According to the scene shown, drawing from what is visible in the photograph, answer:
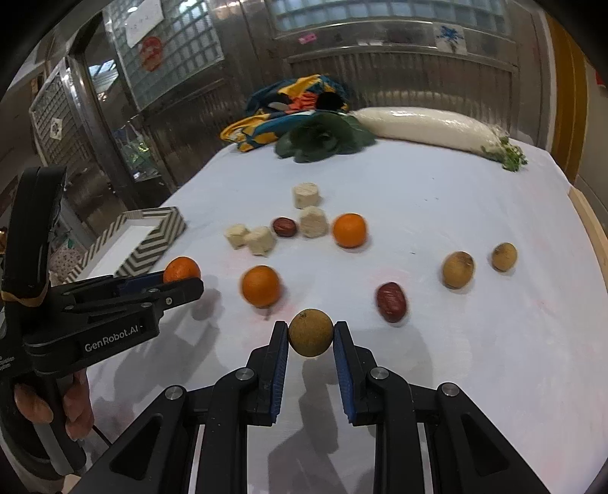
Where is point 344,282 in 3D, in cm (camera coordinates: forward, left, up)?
(18.6, -3.1, -1.0)

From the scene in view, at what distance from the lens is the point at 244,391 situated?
0.071m

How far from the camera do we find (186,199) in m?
0.391

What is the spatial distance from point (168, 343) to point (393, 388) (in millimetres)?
194

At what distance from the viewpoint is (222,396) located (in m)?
0.065

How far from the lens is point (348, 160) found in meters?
0.336

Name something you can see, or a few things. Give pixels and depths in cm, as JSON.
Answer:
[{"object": "longan", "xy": [310, 332], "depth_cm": 11.2}]

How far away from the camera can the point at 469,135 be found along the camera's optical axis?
275 mm

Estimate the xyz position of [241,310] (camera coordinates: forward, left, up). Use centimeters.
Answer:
(19.0, 5.4, -3.4)

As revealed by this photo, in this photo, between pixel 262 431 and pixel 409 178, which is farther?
pixel 409 178

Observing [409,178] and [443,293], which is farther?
[409,178]

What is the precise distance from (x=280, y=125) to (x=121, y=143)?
1.700 meters

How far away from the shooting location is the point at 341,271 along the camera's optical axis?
0.638ft

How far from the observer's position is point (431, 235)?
199 millimetres

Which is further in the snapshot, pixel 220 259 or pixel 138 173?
pixel 138 173

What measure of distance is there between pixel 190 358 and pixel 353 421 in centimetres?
15.1

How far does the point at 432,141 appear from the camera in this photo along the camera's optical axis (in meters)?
0.328

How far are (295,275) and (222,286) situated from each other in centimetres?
7.3
